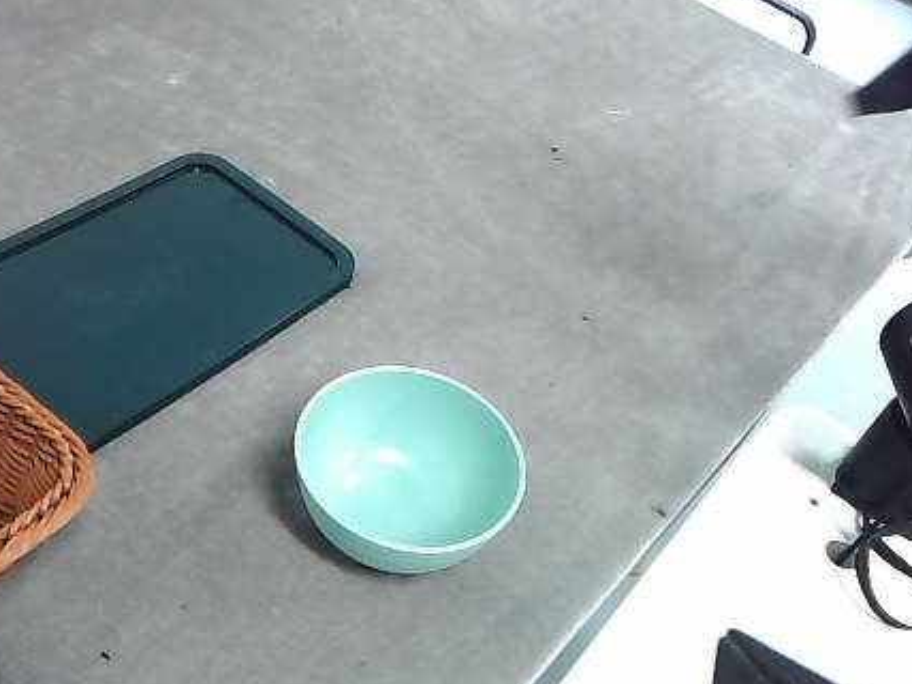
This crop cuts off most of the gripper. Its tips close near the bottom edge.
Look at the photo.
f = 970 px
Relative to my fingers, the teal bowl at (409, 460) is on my right.
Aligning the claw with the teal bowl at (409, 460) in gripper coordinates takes 0.026 m right and 0.136 m down.
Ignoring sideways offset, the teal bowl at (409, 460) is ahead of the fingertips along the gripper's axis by 0.398 m.
